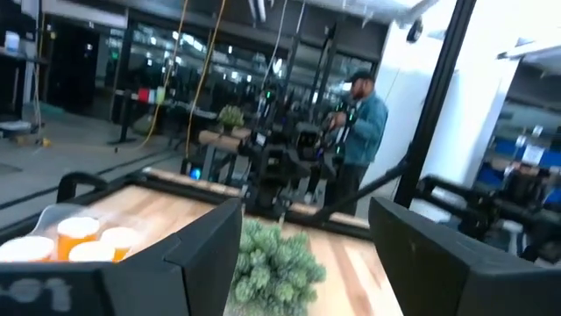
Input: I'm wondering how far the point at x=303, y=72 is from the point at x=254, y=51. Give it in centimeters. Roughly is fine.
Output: 83 centimeters
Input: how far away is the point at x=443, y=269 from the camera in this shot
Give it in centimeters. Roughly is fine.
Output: 6 centimeters
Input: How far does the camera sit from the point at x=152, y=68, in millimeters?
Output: 4404 millimeters
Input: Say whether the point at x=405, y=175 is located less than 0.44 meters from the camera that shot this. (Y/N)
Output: N
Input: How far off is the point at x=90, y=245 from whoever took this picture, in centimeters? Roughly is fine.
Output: 35 centimeters
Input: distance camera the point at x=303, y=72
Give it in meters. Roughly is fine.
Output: 4.26 meters
